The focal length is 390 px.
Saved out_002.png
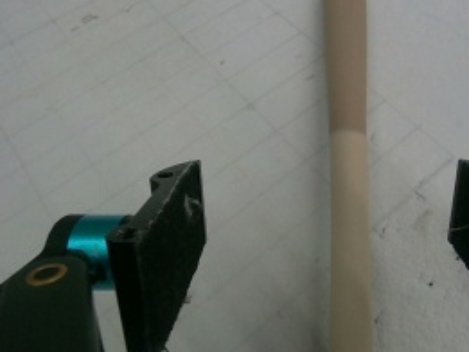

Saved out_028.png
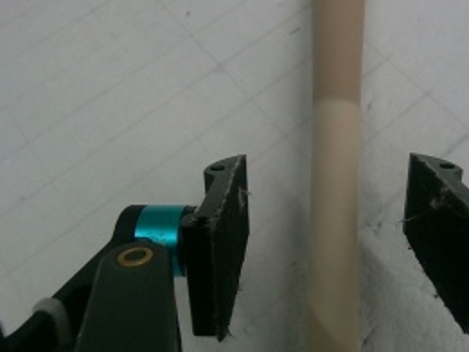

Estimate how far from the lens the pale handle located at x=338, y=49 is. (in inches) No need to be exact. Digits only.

5

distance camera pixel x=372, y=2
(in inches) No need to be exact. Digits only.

6

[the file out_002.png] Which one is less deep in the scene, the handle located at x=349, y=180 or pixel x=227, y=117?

handle located at x=349, y=180

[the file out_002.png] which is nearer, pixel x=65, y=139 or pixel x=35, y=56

pixel x=65, y=139

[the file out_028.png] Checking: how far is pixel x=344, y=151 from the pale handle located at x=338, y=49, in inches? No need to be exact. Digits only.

2

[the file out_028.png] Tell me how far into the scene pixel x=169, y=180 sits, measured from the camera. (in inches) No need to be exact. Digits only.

5

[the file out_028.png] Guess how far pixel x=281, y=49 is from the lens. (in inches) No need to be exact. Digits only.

6

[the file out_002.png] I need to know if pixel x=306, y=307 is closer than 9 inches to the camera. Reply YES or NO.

YES

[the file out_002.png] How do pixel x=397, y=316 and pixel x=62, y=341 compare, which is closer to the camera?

pixel x=62, y=341

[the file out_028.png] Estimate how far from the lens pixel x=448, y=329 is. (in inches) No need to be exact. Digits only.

4

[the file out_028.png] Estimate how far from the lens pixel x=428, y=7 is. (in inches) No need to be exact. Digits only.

5

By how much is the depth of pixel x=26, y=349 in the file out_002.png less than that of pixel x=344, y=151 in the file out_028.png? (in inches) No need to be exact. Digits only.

2

